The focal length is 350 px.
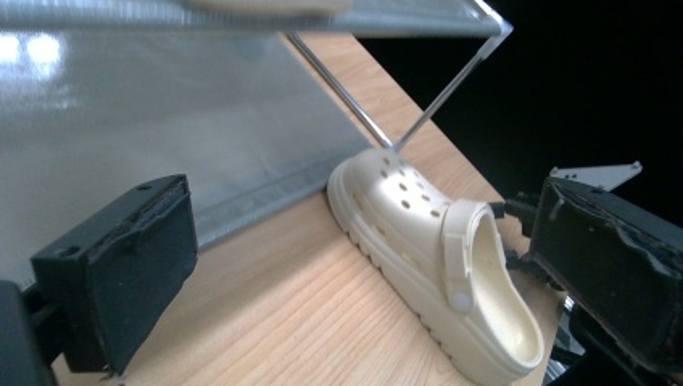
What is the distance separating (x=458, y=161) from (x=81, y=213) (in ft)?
1.57

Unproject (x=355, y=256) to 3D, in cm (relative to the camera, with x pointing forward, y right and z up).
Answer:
(33.9, 1.3, -6.1)

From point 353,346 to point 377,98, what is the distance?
36.7cm

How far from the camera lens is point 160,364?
0.707ft

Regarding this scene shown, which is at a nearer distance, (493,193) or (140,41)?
(140,41)

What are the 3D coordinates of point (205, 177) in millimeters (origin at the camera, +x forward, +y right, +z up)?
(303, -118, 14)

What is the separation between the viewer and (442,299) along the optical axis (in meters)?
0.31

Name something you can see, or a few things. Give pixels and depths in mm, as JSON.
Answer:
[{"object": "table clog", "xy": [438, 262], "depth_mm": 301}]

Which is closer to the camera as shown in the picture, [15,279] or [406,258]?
[15,279]

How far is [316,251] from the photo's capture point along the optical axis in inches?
12.60

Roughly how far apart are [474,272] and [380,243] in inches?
4.00

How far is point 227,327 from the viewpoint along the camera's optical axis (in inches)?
9.72

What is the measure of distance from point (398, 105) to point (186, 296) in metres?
0.42

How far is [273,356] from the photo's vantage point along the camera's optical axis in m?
0.25

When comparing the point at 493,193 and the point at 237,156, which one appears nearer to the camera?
the point at 237,156

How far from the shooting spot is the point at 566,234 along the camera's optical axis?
8.0cm

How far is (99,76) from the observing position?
30.6 cm

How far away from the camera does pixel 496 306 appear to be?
33.9 centimetres
